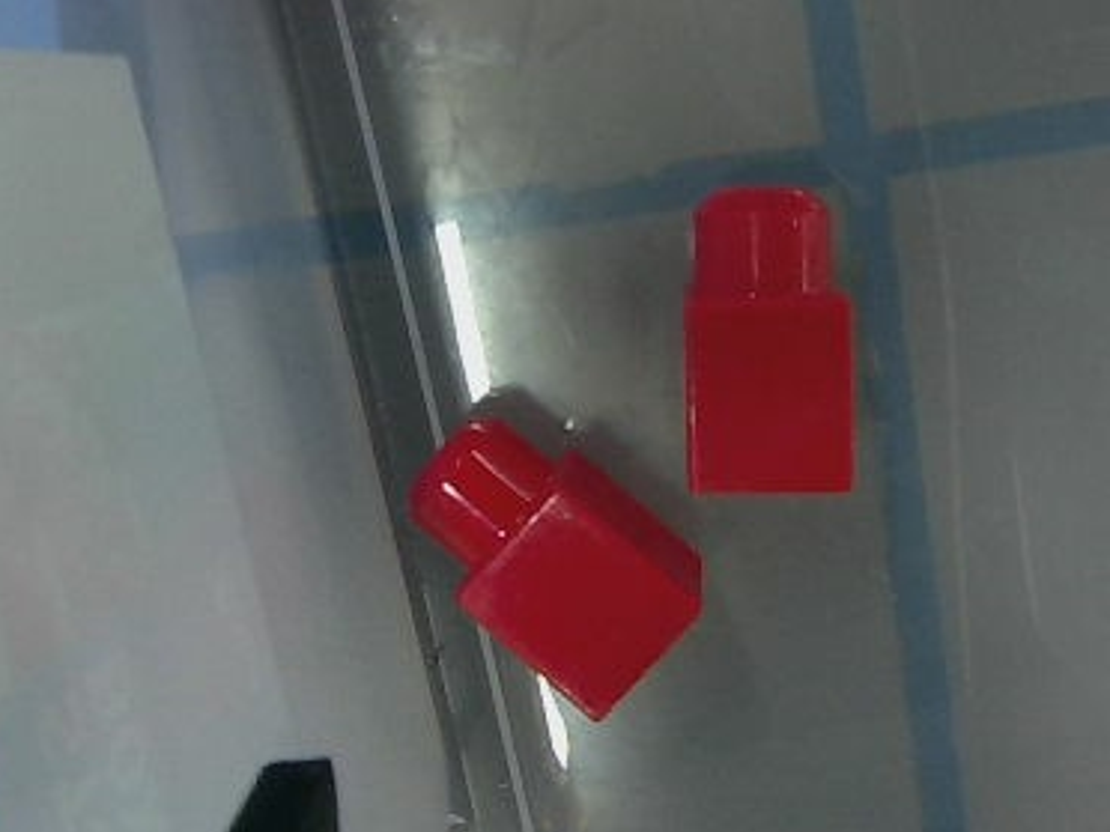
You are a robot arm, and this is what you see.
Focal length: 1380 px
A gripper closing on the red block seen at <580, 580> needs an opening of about 4 cm.
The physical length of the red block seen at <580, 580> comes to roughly 6 cm.
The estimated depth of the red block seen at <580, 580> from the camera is 26 cm.
